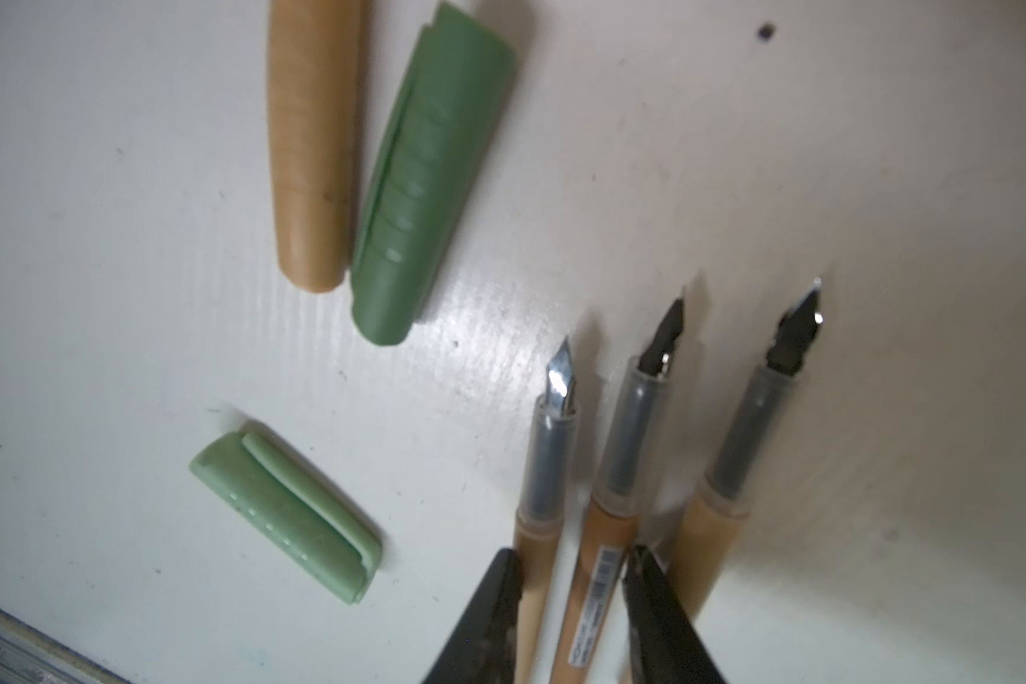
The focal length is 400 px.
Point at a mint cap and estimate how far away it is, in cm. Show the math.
Position in the image: (292, 510)
Opposite edges: (216, 439), (374, 574)
Size in the image = √((374 − 216)² + (574 − 439)²) = 208 px
Physical size ≈ 5.5 cm
Distance from the camera = focal length × physical size / size in the image = 400 × 5.5 / 208 = 10.6 cm
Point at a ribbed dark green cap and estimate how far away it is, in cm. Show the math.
Position in the image: (421, 183)
Opposite edges: (377, 161), (468, 195)
Size in the image = √((468 − 377)² + (195 − 161)²) = 97 px
Physical size ≈ 1.7 cm
Distance from the camera = focal length × physical size / size in the image = 400 × 1.7 / 97 = 7.0 cm
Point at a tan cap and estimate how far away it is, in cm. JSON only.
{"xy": [310, 154], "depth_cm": 7.1}
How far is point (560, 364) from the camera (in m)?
0.084
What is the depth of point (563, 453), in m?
0.087
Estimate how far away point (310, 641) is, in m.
0.147
